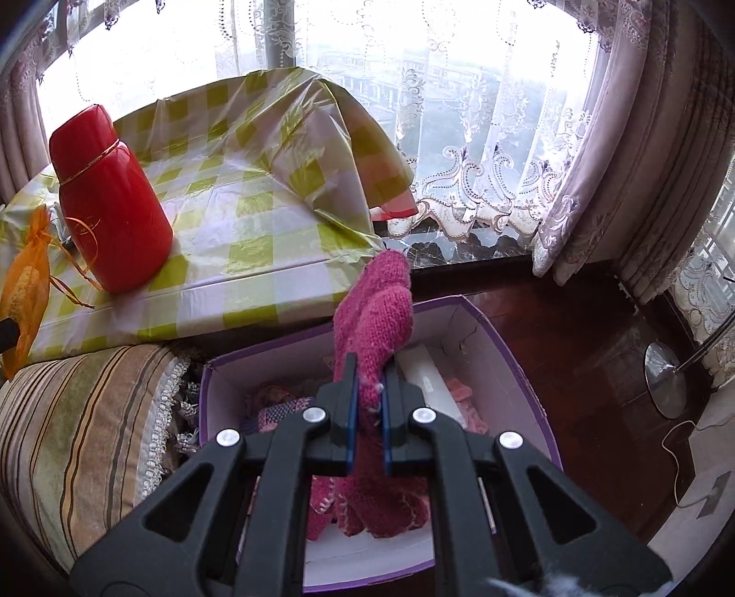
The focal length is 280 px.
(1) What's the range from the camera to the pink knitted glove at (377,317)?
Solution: 11.8cm
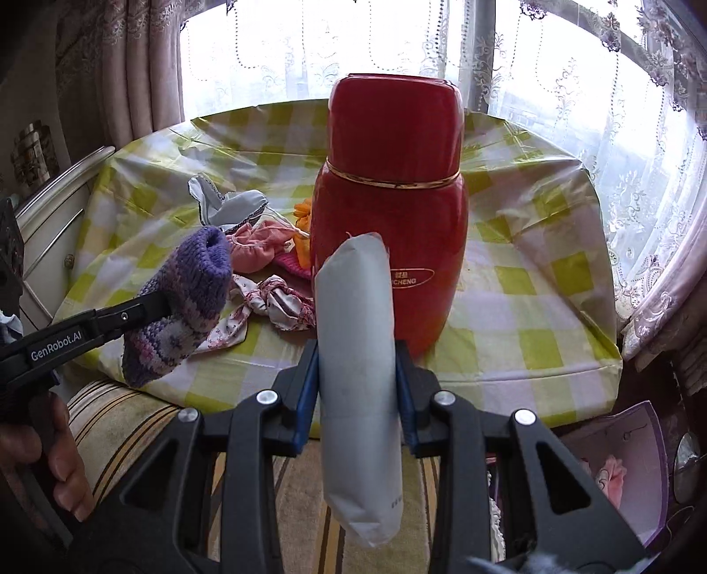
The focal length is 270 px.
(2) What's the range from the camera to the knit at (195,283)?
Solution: 13.2cm
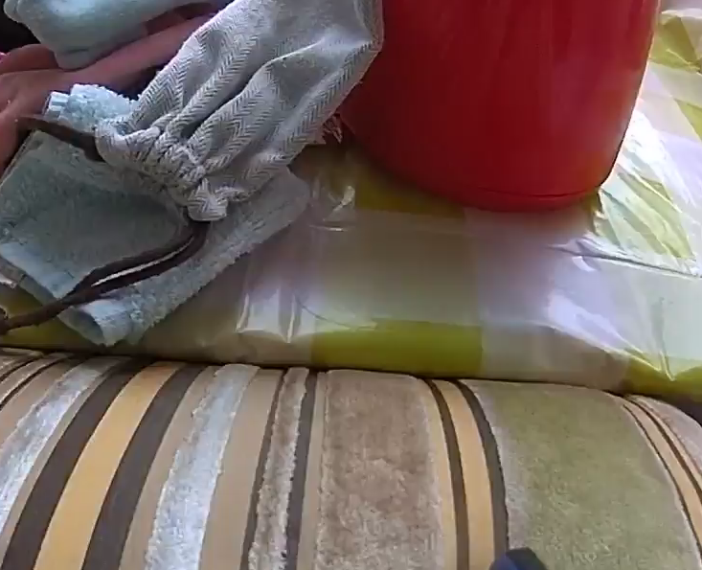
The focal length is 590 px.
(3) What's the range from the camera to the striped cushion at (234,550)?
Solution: 10.7cm
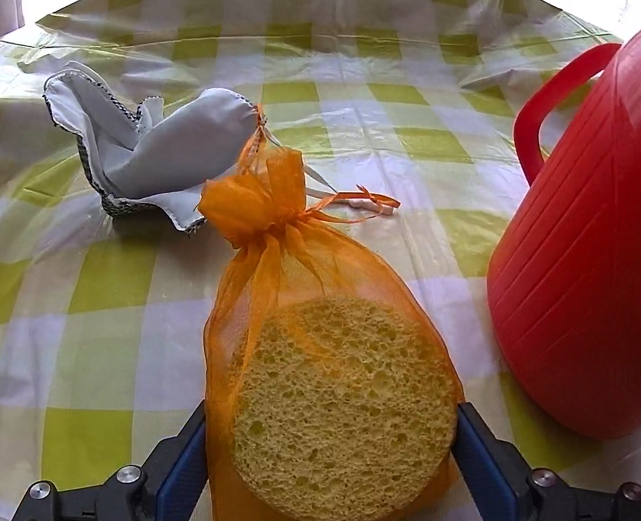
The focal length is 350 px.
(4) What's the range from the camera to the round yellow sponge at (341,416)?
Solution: 8.6cm
